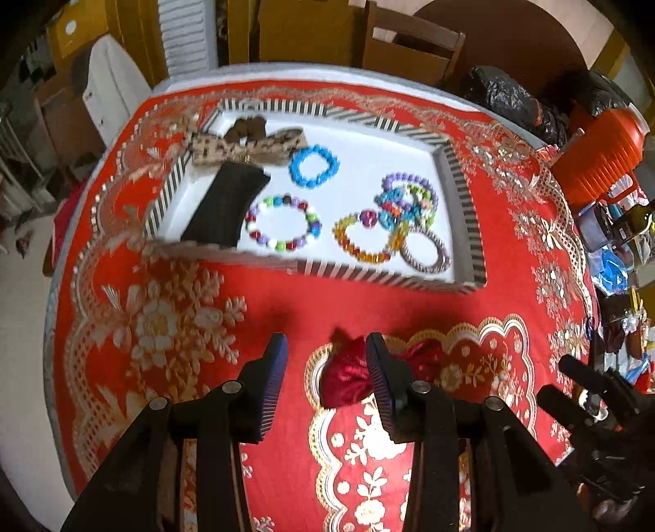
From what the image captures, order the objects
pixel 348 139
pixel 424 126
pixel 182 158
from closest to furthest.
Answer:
pixel 182 158, pixel 348 139, pixel 424 126

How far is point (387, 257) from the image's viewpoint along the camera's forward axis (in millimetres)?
242

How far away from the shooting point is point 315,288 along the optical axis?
0.224 metres

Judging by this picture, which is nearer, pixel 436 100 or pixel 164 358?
pixel 164 358

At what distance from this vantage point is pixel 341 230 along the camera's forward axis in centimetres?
24.5

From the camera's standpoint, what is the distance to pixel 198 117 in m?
0.294

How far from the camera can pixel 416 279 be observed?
20.6 centimetres

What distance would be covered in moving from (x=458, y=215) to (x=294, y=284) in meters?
0.210

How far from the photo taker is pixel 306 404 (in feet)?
0.611

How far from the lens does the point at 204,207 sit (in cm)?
20.6

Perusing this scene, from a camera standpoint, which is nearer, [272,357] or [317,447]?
[272,357]

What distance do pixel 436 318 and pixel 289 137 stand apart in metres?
0.254

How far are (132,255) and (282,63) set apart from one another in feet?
1.601

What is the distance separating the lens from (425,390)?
0.074 metres

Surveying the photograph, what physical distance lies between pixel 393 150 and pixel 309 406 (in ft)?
1.063

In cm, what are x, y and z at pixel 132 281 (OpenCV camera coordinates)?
(-19.6, 0.7, 19.6)

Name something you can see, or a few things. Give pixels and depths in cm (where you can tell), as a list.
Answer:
- dark red scrunchie [346,375]: 18.7 cm
- leopard bow [246,147]: 25.1 cm
- blue bracelet [313,166]

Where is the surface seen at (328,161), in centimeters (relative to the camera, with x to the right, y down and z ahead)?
(0.0, -13.5, 27.9)
